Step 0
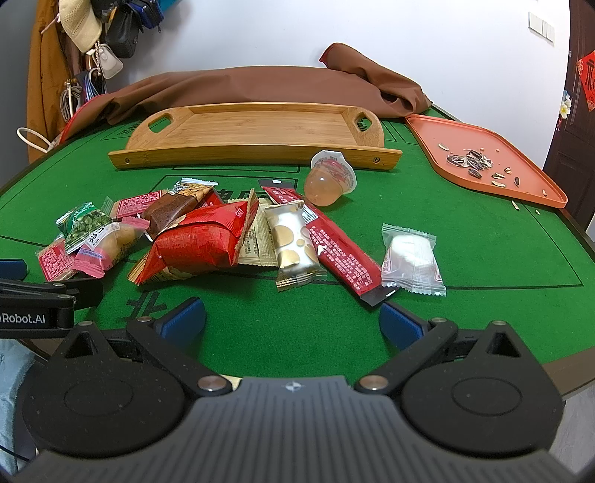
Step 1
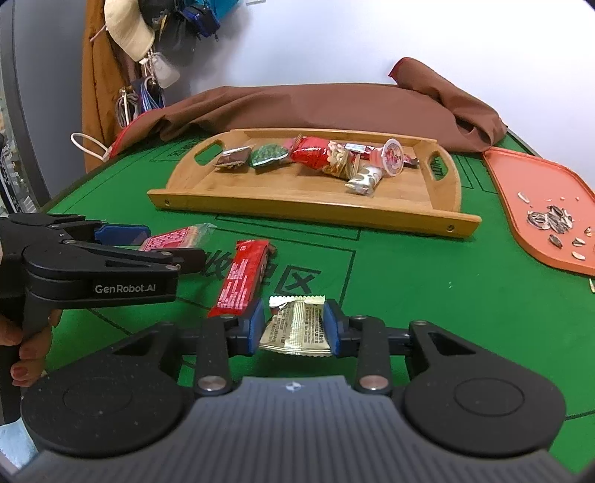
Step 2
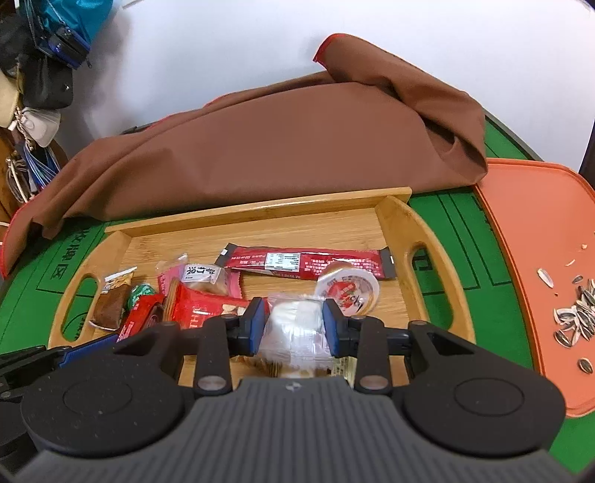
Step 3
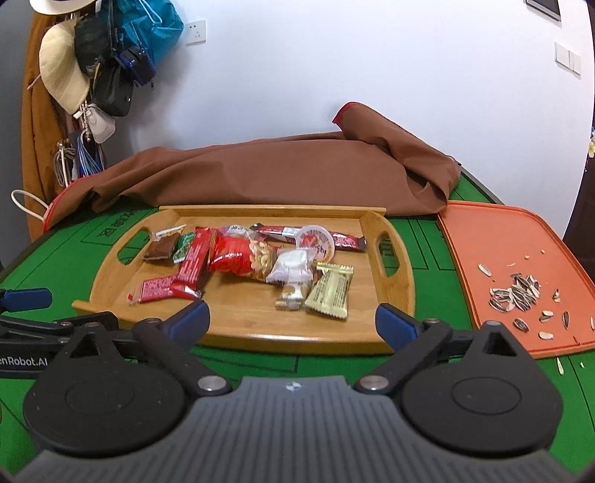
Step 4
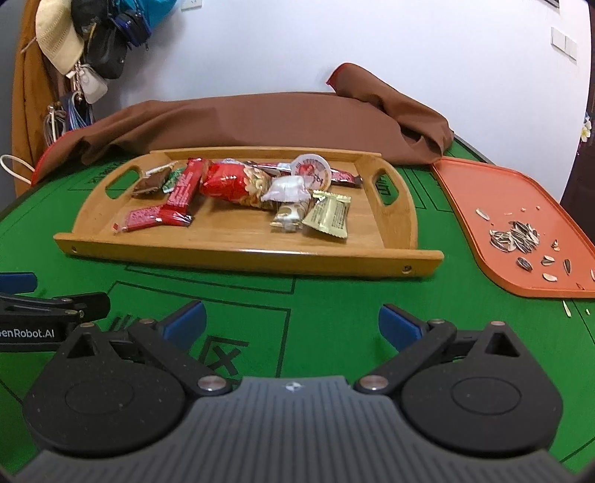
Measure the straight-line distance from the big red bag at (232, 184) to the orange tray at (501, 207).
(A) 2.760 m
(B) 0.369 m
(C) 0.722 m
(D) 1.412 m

B

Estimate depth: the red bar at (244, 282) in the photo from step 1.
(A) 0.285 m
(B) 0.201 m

B

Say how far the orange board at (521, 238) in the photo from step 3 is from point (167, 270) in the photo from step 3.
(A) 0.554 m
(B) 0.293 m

A

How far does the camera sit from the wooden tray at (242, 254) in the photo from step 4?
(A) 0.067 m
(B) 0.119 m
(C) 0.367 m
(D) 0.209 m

D

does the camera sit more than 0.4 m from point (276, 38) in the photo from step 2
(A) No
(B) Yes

B

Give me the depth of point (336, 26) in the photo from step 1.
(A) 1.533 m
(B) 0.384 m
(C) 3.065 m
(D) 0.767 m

D

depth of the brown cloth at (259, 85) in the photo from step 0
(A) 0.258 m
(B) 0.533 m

B

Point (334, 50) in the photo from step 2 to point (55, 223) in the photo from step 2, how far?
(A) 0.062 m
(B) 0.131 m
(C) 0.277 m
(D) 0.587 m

D

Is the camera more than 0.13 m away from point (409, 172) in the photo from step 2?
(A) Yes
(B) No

A

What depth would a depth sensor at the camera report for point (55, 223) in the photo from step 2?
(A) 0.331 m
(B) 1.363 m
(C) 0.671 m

A

